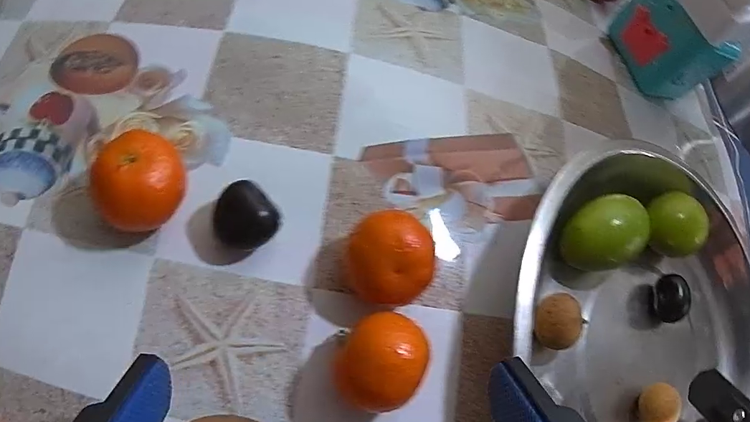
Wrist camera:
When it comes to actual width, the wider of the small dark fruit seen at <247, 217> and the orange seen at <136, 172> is the orange.
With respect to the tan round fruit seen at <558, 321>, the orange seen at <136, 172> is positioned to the left in the frame.
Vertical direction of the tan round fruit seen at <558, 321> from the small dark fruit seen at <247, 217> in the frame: down
